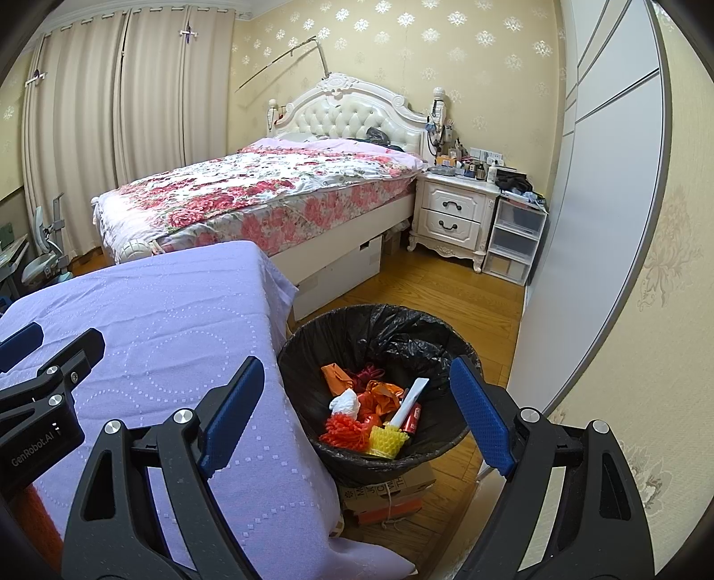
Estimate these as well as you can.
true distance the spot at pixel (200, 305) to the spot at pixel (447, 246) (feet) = 5.5
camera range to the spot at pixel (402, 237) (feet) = 6.3
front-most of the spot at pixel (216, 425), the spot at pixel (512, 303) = spot at pixel (216, 425)
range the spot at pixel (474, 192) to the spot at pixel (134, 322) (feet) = 5.6
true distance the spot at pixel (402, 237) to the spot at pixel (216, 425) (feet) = 6.4
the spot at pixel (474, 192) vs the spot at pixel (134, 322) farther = spot at pixel (474, 192)
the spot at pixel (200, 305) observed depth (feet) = 1.0
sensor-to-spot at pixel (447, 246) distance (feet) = 5.8
